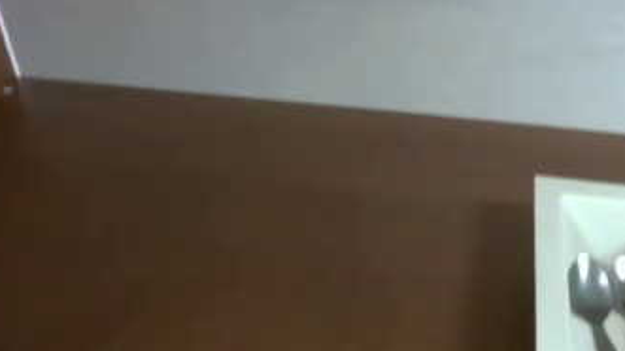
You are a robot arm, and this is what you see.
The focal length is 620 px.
* **depth to the spot at (480, 191) (inches):** 19.2
* **real distance the spot at (238, 167) to the spot at (261, 83) (inches):** 5.7
* **depth at the spot at (238, 167) (inches):** 21.6
